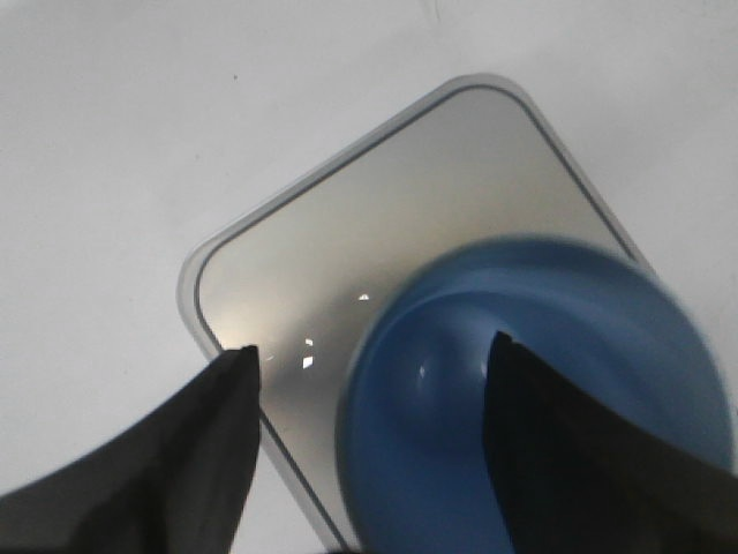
Input: Distance of pixel 678,176 from the lens, in millimeters?
Output: 235 millimeters.
Input: Distance of pixel 624,249 from the lens, in millimeters?
Output: 208 millimeters.
Input: Distance of pixel 361,32 from the lens, in millimeters?
Output: 239 millimeters.
Input: Distance of pixel 251,277 from the lens, in millimeters?
Output: 189 millimeters.
Input: Distance of pixel 47,495 from the lens, in millimeters?
Output: 67 millimeters.
Input: Distance of pixel 253,302 from the lens, in millimeters?
Output: 188 millimeters.
